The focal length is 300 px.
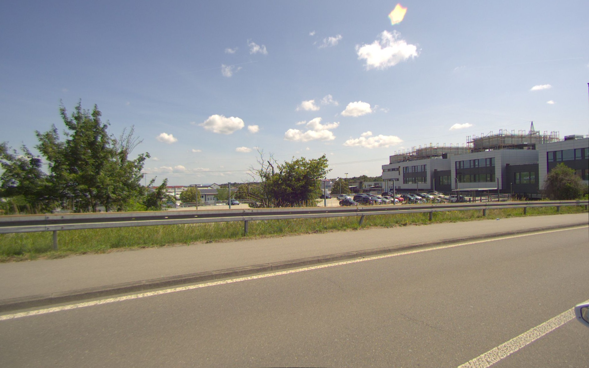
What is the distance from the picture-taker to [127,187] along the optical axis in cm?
978

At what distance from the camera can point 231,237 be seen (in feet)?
25.2

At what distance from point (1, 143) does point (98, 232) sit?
6.60 meters

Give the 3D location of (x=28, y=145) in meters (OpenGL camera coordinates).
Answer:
(-7.06, 1.03, -7.94)

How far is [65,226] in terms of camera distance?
590cm

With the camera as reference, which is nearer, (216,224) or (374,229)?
(216,224)

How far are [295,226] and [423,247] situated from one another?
144 inches

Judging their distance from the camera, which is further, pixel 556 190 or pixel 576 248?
pixel 556 190

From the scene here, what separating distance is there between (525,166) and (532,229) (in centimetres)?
8464

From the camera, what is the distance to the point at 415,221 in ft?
36.8

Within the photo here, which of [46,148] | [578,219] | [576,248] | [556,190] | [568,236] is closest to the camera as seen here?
[576,248]

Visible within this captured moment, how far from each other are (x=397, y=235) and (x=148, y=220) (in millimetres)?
6356

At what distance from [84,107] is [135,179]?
97.7 inches

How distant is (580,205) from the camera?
20227 mm

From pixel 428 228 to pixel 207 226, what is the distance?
6.82m

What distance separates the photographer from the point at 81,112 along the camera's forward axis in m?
8.23

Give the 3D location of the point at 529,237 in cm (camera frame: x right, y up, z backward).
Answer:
(689, -145, -894)

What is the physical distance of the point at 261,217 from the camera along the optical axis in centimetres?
826

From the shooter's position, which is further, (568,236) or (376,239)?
(568,236)

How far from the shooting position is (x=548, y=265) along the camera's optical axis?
5817 mm

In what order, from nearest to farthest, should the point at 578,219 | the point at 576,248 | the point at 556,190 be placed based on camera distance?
the point at 576,248 < the point at 578,219 < the point at 556,190

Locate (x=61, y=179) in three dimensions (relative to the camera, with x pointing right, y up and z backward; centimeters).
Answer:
(-634, 17, -814)

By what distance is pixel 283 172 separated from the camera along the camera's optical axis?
11390mm
